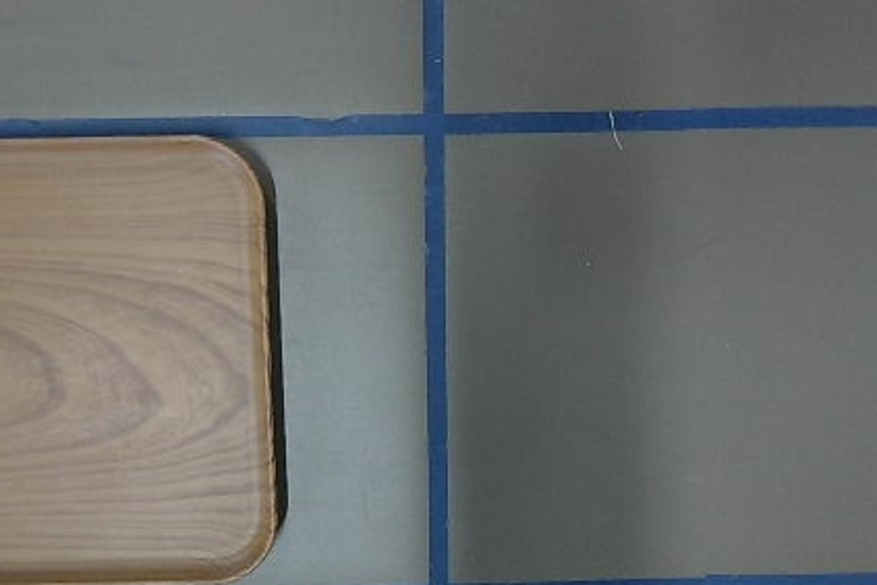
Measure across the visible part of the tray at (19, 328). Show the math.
Actual size ≈ 22.4 cm
Edge pixels: (15, 141), (21, 583)
Apparent size = sqrt((21 - 15)^2 + (583 - 141)^2) = 442 px
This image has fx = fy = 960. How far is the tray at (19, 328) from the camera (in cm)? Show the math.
Depth = focal length * actual size / apparent size = 960 * 22.4 / 442 = 48.7 cm
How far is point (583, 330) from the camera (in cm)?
48.0
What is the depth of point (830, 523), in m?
0.497
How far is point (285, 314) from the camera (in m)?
0.476
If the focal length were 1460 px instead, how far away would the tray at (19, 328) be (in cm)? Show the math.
Depth = focal length * actual size / apparent size = 1460 * 22.4 / 442 = 74.0 cm
